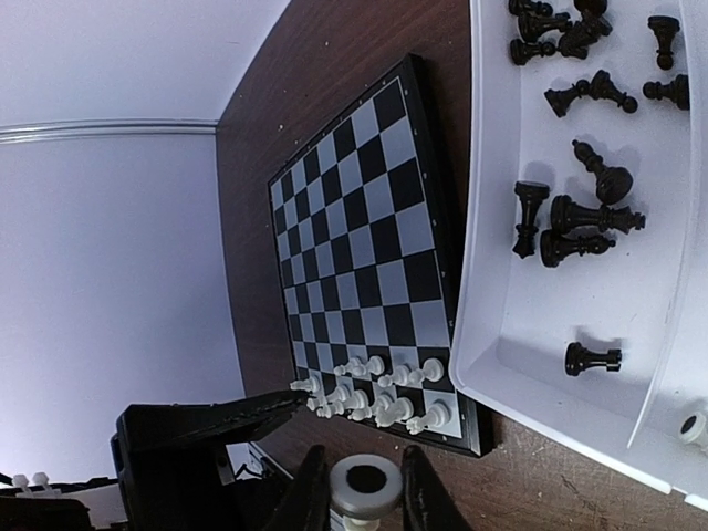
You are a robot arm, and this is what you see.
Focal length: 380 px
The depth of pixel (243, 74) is 24.8 in.
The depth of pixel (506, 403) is 6.7 in.
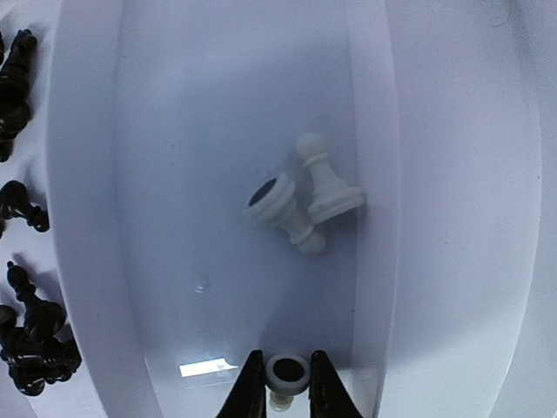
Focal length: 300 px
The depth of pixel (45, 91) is 3.3 in.
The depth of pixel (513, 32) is 3.1 in.
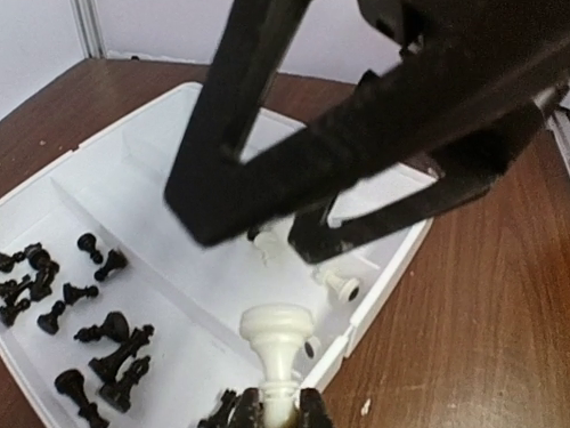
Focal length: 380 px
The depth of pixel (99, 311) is 9.0 in.
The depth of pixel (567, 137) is 15.2 in.
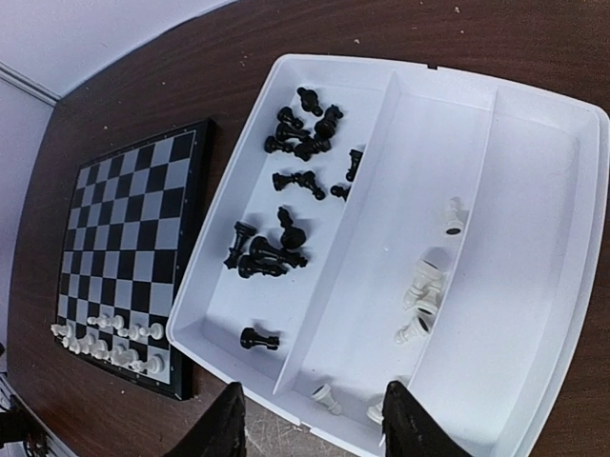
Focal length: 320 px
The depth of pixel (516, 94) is 7.4 in.
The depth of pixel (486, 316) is 7.5 in.
